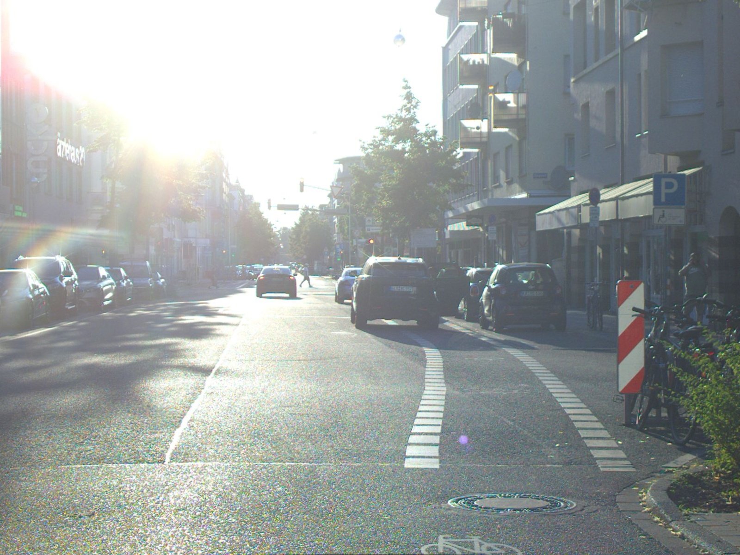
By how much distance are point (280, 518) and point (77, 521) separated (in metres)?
1.19

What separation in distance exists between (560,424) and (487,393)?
409cm

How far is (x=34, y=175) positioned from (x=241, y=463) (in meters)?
52.4

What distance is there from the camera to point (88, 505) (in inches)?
384

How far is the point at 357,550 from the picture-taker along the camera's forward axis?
8.35 meters

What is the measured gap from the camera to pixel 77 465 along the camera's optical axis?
37.9 ft

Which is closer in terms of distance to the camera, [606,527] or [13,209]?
[606,527]

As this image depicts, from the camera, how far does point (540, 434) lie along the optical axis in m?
13.8

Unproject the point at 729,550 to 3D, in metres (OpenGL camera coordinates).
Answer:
(1.87, -1.41, -8.26)

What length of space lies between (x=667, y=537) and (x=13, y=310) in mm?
25903

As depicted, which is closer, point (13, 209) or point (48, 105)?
point (13, 209)

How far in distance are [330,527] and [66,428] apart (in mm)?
5482

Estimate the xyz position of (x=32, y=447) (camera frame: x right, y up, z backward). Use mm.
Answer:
(-2707, -1358, -12693)

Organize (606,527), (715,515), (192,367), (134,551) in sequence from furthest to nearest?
1. (192,367)
2. (715,515)
3. (606,527)
4. (134,551)

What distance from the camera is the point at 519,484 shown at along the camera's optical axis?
10903 millimetres

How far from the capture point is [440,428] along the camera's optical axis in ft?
46.8

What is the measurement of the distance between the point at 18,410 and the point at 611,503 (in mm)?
7437

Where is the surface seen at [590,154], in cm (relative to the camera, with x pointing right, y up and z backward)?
(719, 399, -5163)

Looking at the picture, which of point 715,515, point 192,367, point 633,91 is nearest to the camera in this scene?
point 715,515

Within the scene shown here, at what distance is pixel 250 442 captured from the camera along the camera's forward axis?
510 inches

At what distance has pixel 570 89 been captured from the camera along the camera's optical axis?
61418mm

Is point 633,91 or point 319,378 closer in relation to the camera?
point 319,378

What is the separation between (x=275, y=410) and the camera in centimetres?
1557
